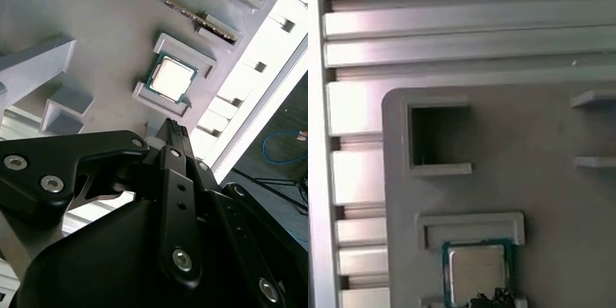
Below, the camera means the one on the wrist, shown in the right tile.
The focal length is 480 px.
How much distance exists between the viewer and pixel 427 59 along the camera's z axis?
274 millimetres

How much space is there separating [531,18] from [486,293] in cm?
15.7

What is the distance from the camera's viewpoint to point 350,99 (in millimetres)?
273

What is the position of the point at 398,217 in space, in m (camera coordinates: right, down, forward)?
(-0.036, 0.035, 0.268)

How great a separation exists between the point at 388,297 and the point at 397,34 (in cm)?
15.2

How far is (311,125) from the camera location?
10.74 inches

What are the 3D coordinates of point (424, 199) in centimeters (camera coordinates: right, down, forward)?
(-2.1, 2.5, 26.8)

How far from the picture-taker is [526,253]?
0.271 m

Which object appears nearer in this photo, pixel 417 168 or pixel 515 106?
pixel 417 168

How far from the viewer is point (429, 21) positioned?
27.4 cm

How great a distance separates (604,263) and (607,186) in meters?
0.044

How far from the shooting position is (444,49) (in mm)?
274

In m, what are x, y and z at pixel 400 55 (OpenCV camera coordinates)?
(-0.035, -0.057, 0.274)

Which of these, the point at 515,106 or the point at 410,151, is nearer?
the point at 410,151

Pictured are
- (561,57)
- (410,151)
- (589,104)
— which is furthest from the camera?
(561,57)

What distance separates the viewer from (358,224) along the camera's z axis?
0.901ft

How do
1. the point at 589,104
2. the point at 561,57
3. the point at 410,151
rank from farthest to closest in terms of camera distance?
the point at 561,57, the point at 589,104, the point at 410,151

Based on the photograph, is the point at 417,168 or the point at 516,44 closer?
the point at 417,168

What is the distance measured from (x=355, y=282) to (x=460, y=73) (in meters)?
0.135

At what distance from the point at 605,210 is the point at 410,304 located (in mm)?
123

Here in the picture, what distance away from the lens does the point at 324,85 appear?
0.273 m

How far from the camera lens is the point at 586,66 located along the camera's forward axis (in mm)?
278

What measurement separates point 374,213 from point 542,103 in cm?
11.5
